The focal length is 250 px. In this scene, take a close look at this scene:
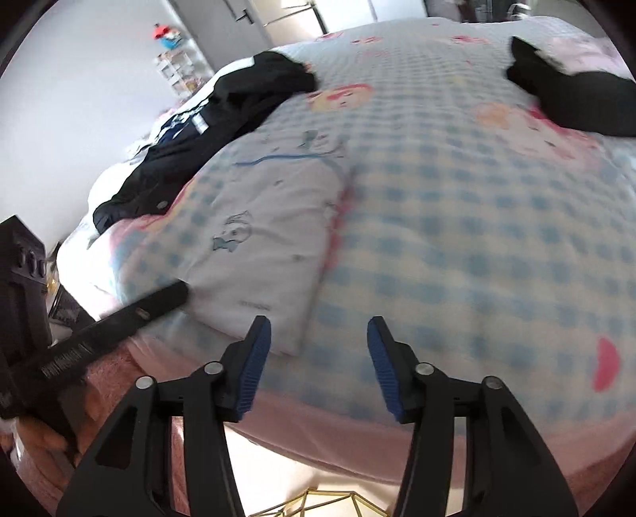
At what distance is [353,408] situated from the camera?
11.9cm

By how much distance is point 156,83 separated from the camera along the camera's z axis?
1.589m

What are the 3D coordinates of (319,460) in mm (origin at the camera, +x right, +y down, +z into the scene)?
(2, 136, 124)

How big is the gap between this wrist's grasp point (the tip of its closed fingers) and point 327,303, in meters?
0.028

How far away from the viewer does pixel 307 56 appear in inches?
25.04

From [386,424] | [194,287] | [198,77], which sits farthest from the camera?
[198,77]

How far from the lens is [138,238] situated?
23.0 cm

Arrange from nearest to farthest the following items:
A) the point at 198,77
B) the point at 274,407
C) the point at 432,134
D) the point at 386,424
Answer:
the point at 386,424 → the point at 274,407 → the point at 432,134 → the point at 198,77

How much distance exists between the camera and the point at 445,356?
11.3 cm

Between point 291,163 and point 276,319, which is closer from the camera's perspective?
point 276,319

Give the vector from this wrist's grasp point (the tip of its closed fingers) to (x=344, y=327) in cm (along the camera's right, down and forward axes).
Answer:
(1.6, 0.5, 1.5)

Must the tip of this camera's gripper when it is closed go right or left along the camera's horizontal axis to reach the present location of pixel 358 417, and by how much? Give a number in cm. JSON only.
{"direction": "right", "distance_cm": 2.3}

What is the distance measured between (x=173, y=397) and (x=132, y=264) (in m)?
0.221

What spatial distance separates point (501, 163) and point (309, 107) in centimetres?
30.5

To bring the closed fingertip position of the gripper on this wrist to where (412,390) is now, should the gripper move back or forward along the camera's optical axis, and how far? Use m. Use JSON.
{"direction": "back", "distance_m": 0.058}

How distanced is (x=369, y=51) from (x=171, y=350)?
780 mm

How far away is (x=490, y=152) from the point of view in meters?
0.173

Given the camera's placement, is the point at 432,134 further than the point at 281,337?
Yes

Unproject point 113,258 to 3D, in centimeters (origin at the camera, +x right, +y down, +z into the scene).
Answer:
(-24.8, -0.1, 22.3)

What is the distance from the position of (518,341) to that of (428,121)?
240mm

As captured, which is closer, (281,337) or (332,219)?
(281,337)

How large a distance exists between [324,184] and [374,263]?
0.232 ft

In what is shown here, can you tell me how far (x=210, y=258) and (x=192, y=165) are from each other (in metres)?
0.245

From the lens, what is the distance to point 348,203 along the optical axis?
0.639 feet

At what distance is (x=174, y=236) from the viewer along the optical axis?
0.789 ft

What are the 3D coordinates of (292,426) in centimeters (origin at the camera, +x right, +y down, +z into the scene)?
(-1.5, 10.7, 12.9)

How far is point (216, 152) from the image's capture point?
1.124 ft
